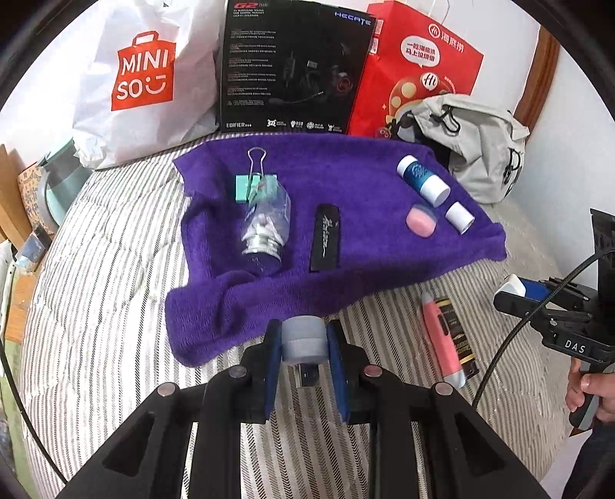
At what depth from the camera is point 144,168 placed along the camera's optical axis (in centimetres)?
25.4

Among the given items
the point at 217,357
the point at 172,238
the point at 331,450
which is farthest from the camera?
the point at 172,238

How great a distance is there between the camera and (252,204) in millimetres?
183

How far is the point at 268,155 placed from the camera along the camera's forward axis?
0.260 meters

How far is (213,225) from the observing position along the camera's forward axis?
167 millimetres

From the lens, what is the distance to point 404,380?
0.149 m

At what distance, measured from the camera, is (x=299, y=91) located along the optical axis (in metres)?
0.283

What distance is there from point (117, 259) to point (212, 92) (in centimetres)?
26.3

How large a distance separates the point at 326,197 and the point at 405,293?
12.9 centimetres

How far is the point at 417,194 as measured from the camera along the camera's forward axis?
0.285m

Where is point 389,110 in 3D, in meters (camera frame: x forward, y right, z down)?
(0.304, 0.140, -0.253)

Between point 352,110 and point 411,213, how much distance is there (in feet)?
0.726

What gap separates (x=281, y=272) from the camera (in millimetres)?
182

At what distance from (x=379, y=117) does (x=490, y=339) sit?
0.354 metres

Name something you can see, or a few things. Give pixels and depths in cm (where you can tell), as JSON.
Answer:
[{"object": "purple towel", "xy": [365, 265]}, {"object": "small grey USB adapter", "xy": [303, 339], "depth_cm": 10.6}, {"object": "white shopping bag", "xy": [142, 76]}, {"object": "black box", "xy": [292, 65], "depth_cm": 24.6}, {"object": "green binder clip", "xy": [251, 184]}, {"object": "clear bottle", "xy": [265, 226]}]

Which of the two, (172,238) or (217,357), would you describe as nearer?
(217,357)

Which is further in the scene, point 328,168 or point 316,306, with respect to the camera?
point 328,168

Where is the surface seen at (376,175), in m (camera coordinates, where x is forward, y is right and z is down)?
(0.293, 0.098, -0.124)
